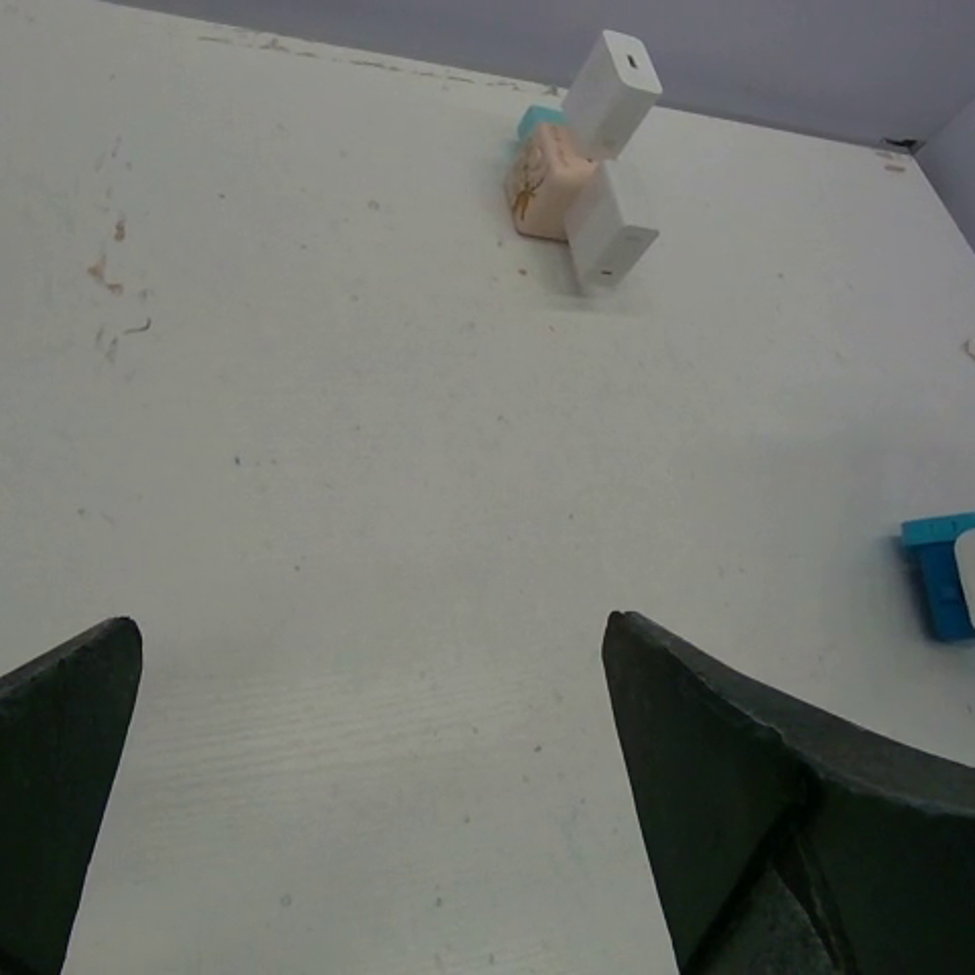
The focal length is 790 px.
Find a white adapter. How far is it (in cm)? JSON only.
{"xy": [614, 90], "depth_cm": 48.4}
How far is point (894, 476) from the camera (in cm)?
56.9
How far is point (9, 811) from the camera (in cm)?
9.7
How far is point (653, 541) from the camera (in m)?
0.46
